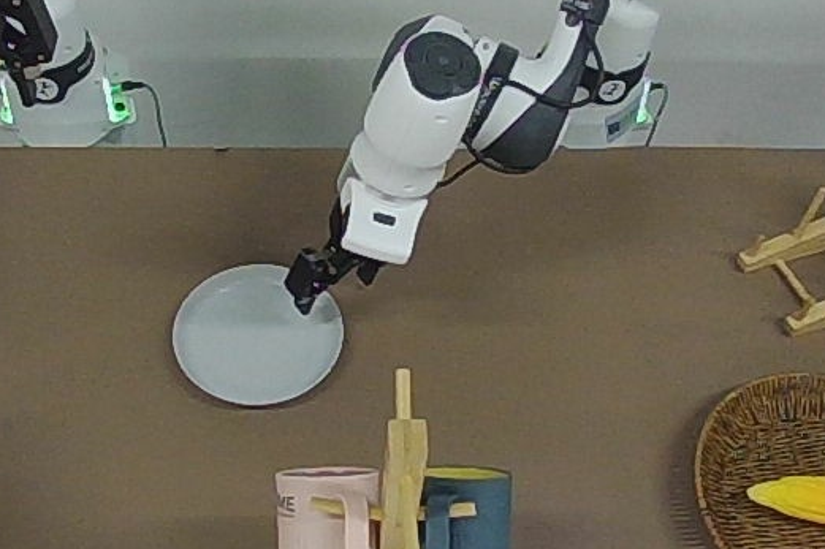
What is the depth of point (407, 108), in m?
0.826
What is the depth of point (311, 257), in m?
0.983
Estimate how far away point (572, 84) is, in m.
0.894
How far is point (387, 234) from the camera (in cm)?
90.0
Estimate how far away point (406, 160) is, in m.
0.864
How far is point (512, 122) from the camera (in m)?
0.896
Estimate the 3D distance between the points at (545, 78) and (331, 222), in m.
0.251
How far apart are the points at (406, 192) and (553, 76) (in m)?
0.172
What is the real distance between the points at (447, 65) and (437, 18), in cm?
11.1
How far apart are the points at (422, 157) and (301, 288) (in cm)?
21.6
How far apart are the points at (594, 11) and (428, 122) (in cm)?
19.3
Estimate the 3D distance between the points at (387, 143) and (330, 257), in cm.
17.3
